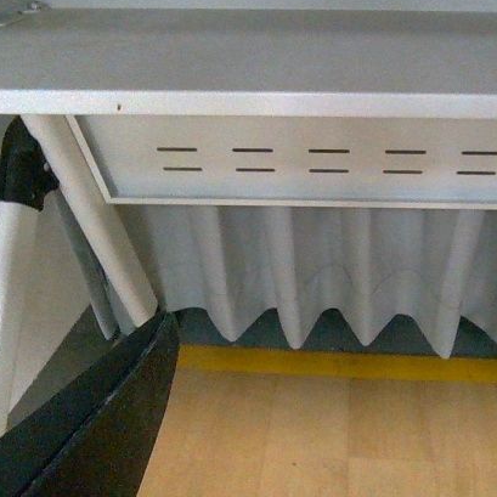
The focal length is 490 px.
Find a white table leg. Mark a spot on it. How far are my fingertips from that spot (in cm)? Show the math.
Where the fingertips would meet: at (365, 314), depth ≈ 10.2 cm
White table leg: at (94, 219), depth ≈ 56.6 cm
Forward = object depth - fingertip depth = 56.6 - 10.2 = 46.4 cm
Right of the fingertips ≈ -27.7 cm
Down from the fingertips ≈ -1.3 cm
Distance = sqrt(forward^2 + right^2 + down^2) = sqrt(46.4^2 + (-27.7)^2 + (-1.3)^2) = 54.1 cm
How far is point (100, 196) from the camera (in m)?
0.565
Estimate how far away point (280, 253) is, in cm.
71.0
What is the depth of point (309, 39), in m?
0.463
